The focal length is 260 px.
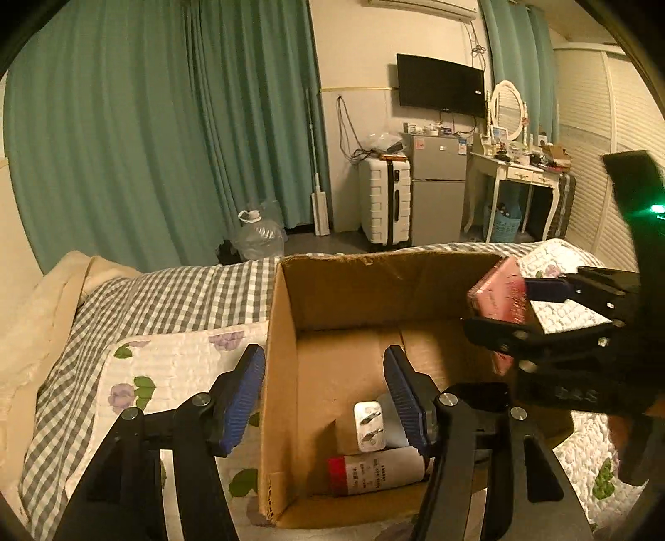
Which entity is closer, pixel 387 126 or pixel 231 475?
pixel 231 475

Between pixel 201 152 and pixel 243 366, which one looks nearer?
pixel 243 366

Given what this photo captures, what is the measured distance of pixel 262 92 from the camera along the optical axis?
1524mm

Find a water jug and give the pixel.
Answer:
(260, 235)

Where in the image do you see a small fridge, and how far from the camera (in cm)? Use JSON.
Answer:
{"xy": [437, 183], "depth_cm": 149.9}

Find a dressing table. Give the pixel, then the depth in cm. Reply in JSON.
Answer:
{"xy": [515, 171], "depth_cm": 127.9}

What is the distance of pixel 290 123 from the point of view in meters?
1.698

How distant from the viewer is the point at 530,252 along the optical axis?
0.315m

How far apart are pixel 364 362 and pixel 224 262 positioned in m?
1.729

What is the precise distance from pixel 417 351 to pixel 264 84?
81.84 inches

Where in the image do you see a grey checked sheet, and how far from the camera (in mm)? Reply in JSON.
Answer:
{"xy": [166, 291], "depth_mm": 377}

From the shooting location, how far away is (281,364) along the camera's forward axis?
178 millimetres

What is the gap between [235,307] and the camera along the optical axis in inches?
13.31

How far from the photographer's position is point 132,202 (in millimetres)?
946

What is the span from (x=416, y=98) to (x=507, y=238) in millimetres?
1271

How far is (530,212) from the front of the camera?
5.791ft

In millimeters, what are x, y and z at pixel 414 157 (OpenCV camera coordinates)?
(584, -809, 1402)

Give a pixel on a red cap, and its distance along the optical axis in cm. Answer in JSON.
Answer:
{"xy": [337, 475], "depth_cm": 16.0}

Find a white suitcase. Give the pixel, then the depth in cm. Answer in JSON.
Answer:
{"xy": [387, 200], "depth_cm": 155.3}

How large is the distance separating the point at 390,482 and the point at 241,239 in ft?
4.811

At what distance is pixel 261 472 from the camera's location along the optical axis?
0.329 feet

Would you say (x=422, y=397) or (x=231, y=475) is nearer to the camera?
(x=422, y=397)

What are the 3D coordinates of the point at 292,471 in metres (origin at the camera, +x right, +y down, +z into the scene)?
(-0.025, 0.155, 0.172)
